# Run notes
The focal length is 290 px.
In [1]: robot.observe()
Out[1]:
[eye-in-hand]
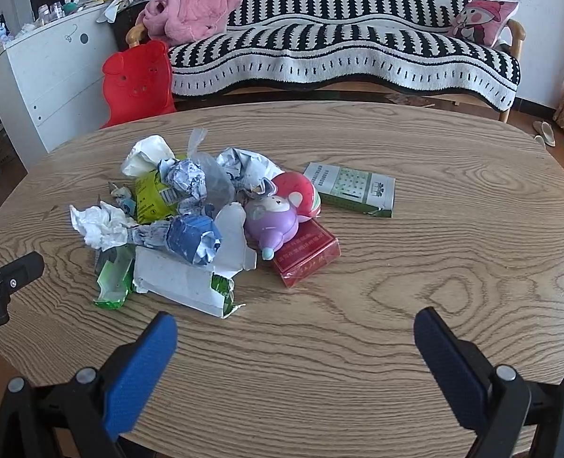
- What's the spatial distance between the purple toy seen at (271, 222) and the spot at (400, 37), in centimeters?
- The purple toy seen at (271, 222) and the spot at (400, 37) are 100.8 cm apart.
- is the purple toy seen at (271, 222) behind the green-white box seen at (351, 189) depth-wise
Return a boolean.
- False
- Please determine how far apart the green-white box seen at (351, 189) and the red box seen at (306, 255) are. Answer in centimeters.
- The green-white box seen at (351, 189) and the red box seen at (306, 255) are 10.4 cm apart.
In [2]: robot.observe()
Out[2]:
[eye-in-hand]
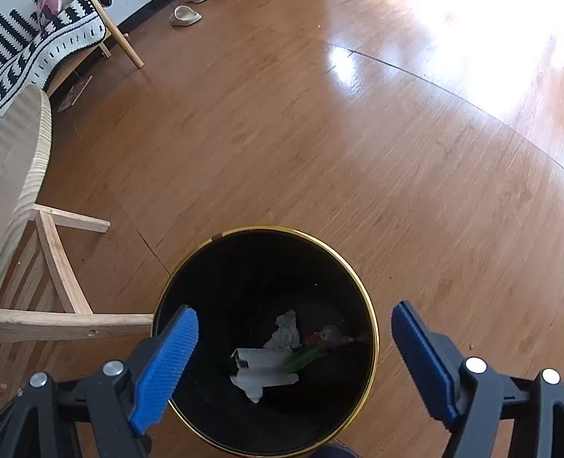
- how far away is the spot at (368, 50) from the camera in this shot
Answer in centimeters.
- The scene depth at the spot at (368, 50) is 74.8 cm.
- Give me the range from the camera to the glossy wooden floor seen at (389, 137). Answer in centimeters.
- In this image, the depth of the glossy wooden floor seen at (389, 137) is roughly 61.5 cm.
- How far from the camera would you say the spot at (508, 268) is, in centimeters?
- Seen from the camera, the spot at (508, 268) lies at a depth of 44.5 cm.
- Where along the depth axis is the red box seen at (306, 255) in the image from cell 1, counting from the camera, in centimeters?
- The scene depth at the red box seen at (306, 255) in the image from cell 1 is 24.0 cm.
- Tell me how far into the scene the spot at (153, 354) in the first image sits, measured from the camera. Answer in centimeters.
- The spot at (153, 354) in the first image sits 8.6 cm from the camera.
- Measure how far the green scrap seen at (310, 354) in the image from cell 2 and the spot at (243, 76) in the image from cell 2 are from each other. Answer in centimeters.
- Between the green scrap seen at (310, 354) in the image from cell 2 and the spot at (243, 76) in the image from cell 2, the distance is 79.9 cm.
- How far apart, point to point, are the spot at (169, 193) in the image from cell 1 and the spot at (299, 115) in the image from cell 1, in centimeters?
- Straight-line distance, the spot at (169, 193) in the image from cell 1 to the spot at (299, 115) in the image from cell 1: 27.3 cm.
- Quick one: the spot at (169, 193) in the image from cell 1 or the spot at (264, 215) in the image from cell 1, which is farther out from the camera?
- Of the spot at (264, 215) in the image from cell 1 and the spot at (169, 193) in the image from cell 1, the more remote from the camera is the spot at (169, 193) in the image from cell 1.
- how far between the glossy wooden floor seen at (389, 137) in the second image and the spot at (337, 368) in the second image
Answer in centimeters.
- The 3D distance between the glossy wooden floor seen at (389, 137) in the second image and the spot at (337, 368) in the second image comes to 50.4 cm.
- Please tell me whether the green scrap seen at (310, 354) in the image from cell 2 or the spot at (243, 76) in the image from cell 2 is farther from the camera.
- As for the green scrap seen at (310, 354) in the image from cell 2 and the spot at (243, 76) in the image from cell 2, the farther away is the spot at (243, 76) in the image from cell 2.
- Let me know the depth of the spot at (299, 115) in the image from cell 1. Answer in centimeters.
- The scene depth at the spot at (299, 115) in the image from cell 1 is 46.4 cm.
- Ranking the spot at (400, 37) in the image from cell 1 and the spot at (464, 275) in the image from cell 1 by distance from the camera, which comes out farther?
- Between the spot at (400, 37) in the image from cell 1 and the spot at (464, 275) in the image from cell 1, the greater distance from the camera belongs to the spot at (400, 37) in the image from cell 1.
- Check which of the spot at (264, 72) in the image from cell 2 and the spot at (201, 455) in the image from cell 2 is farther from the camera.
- Looking at the spot at (264, 72) in the image from cell 2 and the spot at (201, 455) in the image from cell 2, the one further back is the spot at (264, 72) in the image from cell 2.
